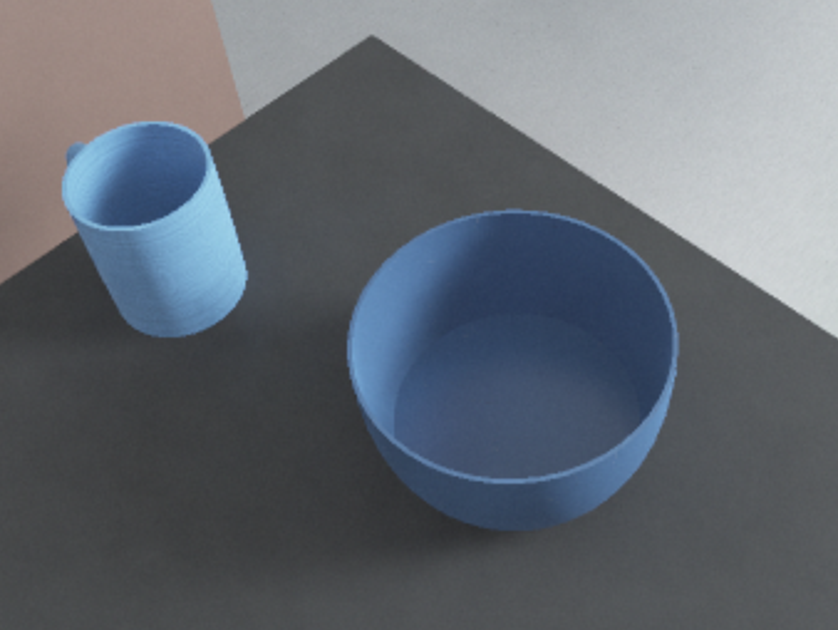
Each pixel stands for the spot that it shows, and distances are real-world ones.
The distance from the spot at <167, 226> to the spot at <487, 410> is 7.2in.
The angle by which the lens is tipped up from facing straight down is 36°.
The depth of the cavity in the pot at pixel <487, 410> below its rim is 2.7in.
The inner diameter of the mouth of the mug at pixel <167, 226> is 2.8in.
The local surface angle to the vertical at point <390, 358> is 16°.
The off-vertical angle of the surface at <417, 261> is 2°.
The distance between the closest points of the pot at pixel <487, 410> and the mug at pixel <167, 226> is 3.7in.
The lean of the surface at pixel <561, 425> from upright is 90°.
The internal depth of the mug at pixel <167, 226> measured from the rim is 3.5in.
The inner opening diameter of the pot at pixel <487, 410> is 5.8in.
